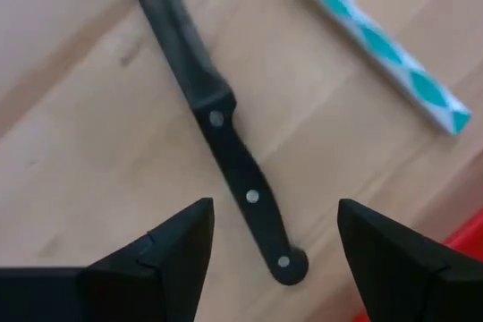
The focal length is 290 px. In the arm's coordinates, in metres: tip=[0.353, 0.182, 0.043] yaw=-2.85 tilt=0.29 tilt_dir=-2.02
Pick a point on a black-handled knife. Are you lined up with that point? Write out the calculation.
Black-handled knife: pixel (207, 90)
Spot straight below the gripper: (262, 193)
Gap right in the picture ≈ -0.025 m
Gap up in the picture ≈ 0.048 m
Picture right, in the arm's axes = (cos(yaw), sin(yaw)) = (cos(-2.85), sin(-2.85)) = (-0.958, -0.287)
Picture up, in the arm's axes = (-sin(yaw), cos(yaw)) = (0.287, -0.958)
Move = gap right × picture right + gap up × picture up = -0.025 × (-0.958, -0.287) + 0.048 × (0.287, -0.958) = (0.038, -0.039) m
New position = tip + move = (0.353, 0.182) + (0.038, -0.039) = (0.391, 0.143) m
Length of the move = √(0.038² + (-0.039)²) = 0.054 m
Lined up (within 0.02 m)? 0.054 ≥ 0.02, so no
